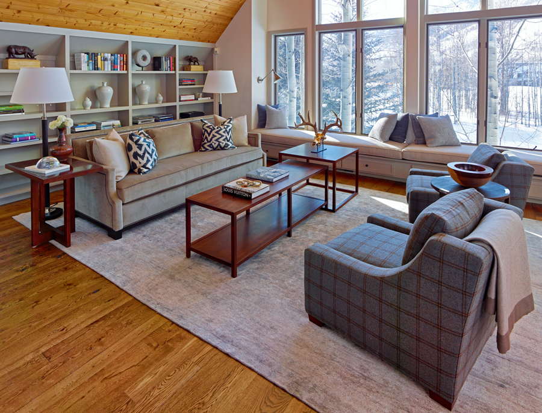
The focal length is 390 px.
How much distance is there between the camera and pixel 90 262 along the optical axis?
10.1 ft

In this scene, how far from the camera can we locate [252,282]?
2.79 m

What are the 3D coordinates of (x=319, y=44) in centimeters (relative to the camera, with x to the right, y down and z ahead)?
(80, -266, 643)

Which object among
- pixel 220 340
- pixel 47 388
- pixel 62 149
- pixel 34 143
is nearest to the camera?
pixel 47 388

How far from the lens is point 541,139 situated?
4.98 meters

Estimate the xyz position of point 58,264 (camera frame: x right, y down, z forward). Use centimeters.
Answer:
(-166, 46, 304)

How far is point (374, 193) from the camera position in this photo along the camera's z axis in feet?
16.0

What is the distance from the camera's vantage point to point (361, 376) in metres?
1.89

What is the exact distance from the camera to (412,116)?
216 inches

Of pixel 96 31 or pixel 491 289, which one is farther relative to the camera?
pixel 96 31

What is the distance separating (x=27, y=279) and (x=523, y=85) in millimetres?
5796

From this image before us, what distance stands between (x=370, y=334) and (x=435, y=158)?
12.0 ft

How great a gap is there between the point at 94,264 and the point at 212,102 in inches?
187

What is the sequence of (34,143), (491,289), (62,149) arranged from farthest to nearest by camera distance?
1. (34,143)
2. (62,149)
3. (491,289)

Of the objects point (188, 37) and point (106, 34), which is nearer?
point (106, 34)

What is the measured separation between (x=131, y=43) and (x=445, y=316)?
5536 mm

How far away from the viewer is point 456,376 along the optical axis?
5.31 feet

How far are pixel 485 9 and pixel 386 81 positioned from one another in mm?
1490

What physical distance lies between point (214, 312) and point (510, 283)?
161 centimetres

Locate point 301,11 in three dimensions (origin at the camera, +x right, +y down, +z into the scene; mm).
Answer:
(498, -3195, 6391)

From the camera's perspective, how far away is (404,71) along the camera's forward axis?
5.68m

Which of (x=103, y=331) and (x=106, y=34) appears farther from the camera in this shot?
(x=106, y=34)

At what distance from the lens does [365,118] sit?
6.24 meters
